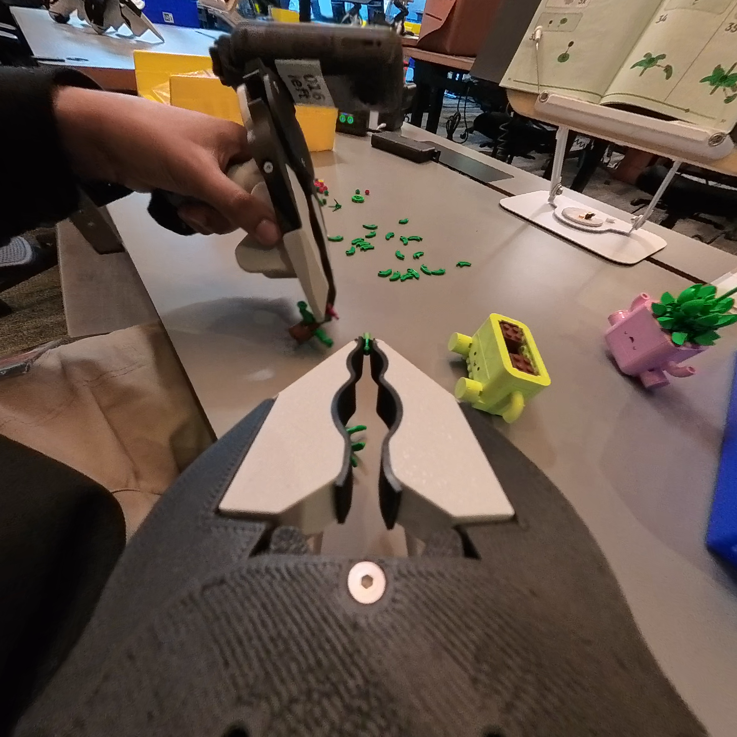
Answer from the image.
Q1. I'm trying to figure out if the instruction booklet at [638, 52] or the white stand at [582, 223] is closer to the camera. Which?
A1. The instruction booklet is closest.

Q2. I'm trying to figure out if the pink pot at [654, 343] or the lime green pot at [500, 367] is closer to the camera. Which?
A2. The lime green pot is closest.

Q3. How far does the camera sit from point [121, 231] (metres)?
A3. Estimated at 0.34 m.

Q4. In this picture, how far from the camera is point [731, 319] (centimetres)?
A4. 21 cm from the camera.

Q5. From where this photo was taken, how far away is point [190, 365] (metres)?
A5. Roughly 0.23 m from the viewpoint.

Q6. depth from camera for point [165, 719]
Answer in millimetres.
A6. 38 mm, roughly.

